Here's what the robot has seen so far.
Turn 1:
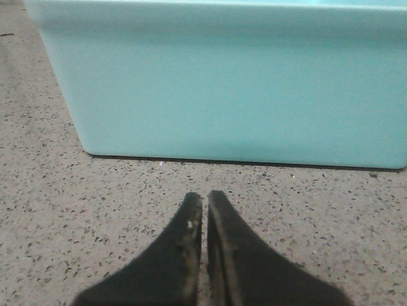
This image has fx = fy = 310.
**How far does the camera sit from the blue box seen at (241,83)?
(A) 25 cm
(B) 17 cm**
B

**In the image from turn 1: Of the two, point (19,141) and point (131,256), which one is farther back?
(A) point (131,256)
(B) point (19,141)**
B

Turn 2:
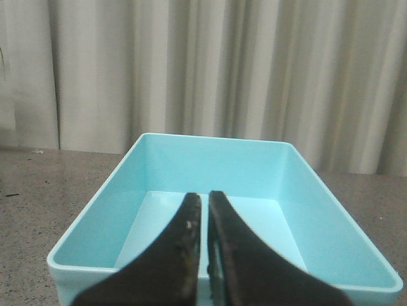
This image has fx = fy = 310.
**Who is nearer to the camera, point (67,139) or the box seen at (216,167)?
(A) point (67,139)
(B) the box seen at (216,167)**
B

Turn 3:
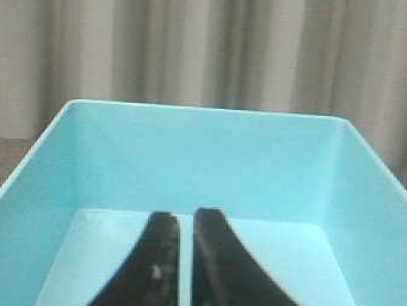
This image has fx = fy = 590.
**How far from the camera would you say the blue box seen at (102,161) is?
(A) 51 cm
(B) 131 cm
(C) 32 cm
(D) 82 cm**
A

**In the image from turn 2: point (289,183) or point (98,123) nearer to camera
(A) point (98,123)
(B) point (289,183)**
B

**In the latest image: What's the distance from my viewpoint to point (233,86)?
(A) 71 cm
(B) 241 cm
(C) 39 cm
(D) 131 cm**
A

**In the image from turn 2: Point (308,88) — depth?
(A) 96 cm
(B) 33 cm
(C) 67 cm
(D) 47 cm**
C

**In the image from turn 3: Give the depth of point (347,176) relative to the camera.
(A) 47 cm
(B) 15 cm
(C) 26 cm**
A

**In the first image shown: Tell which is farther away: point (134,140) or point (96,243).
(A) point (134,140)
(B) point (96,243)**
A

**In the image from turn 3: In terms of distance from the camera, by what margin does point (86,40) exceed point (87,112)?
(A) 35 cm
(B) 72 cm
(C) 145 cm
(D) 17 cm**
D

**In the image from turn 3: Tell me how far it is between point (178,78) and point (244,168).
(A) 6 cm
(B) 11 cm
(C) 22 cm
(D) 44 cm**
C

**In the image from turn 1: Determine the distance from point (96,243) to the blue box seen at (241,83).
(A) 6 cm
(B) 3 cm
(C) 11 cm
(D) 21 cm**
C

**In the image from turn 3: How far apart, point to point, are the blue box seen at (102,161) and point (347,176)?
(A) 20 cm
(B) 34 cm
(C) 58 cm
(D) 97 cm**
A

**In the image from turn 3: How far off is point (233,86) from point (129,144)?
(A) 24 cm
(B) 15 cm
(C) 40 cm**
A

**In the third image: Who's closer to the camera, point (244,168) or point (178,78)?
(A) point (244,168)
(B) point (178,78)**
A

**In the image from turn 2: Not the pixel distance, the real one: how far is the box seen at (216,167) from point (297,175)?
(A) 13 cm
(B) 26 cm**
A

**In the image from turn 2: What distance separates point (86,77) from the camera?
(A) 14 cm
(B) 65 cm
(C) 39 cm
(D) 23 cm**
B

